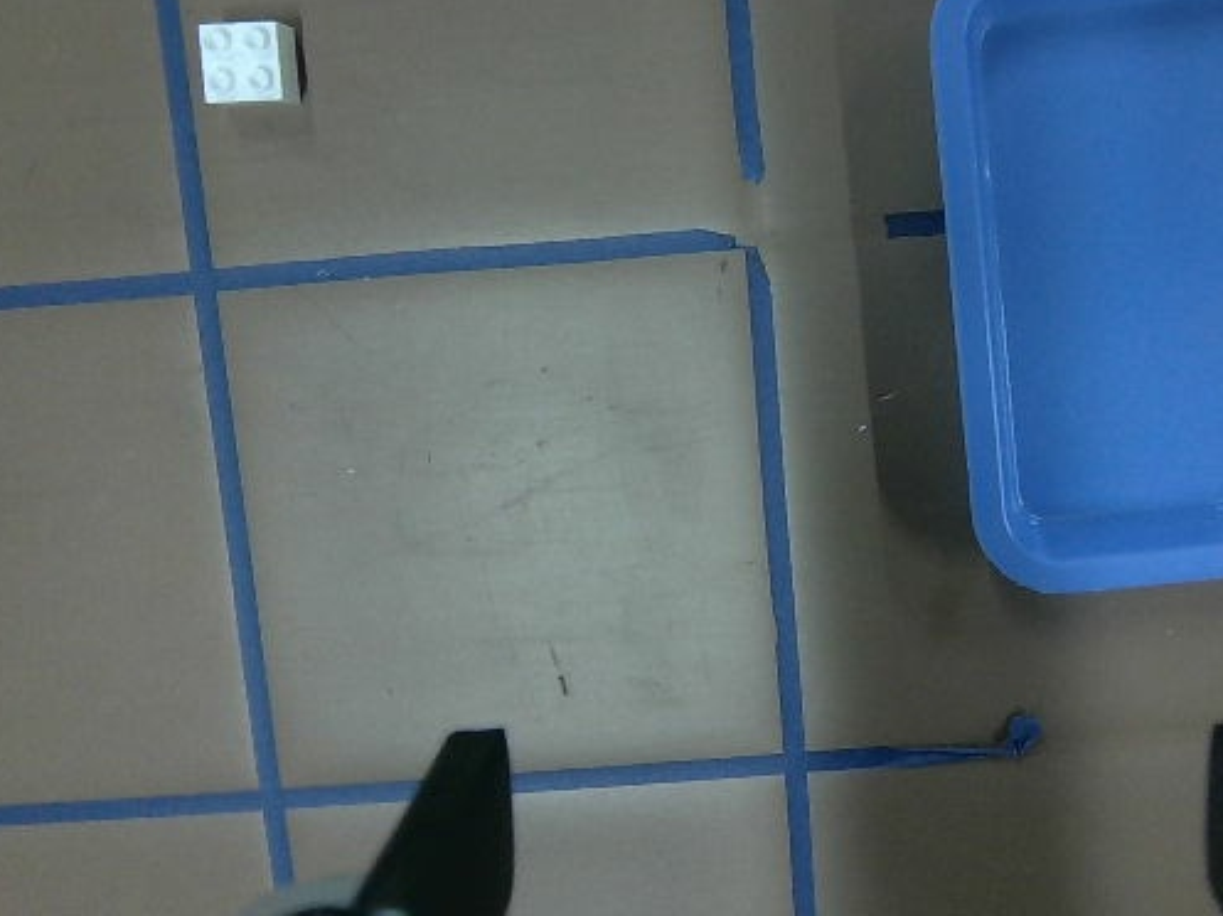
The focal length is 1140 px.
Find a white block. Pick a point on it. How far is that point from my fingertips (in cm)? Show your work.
Where the fingertips would meet: at (865, 739), depth ≈ 16.0 cm
White block: at (247, 65), depth ≈ 47.6 cm
Ahead = object depth - fingertip depth = 47.6 - 16.0 = 31.6 cm
Right of the fingertips ≈ -23.3 cm
Down from the fingertips ≈ -16.8 cm
Total distance = sqrt(ahead^2 + right^2 + down^2) = sqrt(31.6^2 + (-23.3)^2 + (-16.8)^2) = 42.7 cm
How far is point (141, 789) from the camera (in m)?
0.531
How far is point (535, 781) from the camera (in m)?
0.528
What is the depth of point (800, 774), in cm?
52.7
